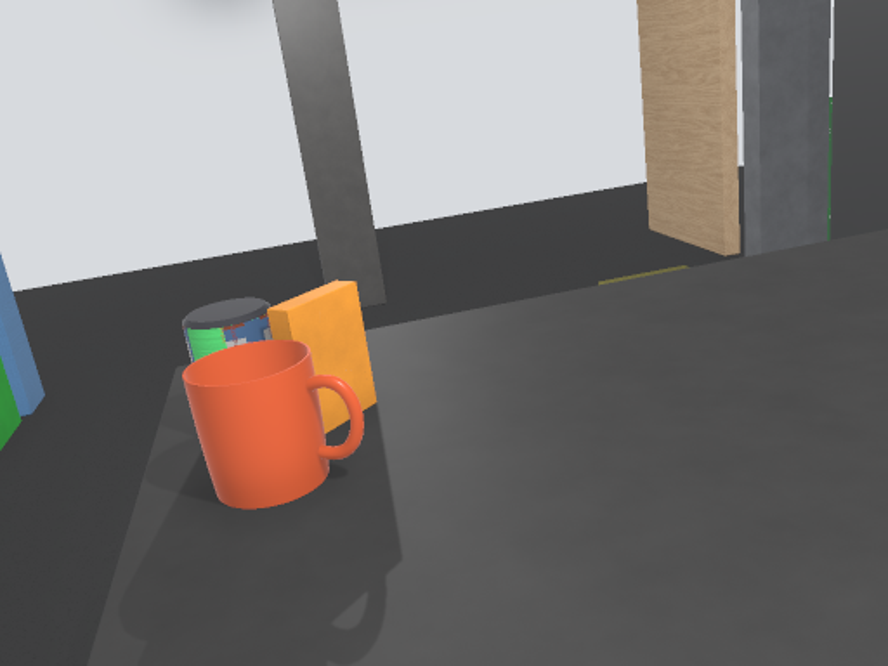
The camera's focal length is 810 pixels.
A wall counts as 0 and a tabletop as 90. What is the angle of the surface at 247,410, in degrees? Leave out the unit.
1
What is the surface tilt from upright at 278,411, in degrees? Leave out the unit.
1
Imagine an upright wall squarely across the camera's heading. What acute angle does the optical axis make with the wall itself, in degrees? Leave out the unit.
72
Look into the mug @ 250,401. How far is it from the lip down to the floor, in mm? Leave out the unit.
89
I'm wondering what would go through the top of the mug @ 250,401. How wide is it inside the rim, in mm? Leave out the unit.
89
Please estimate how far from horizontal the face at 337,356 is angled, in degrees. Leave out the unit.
90
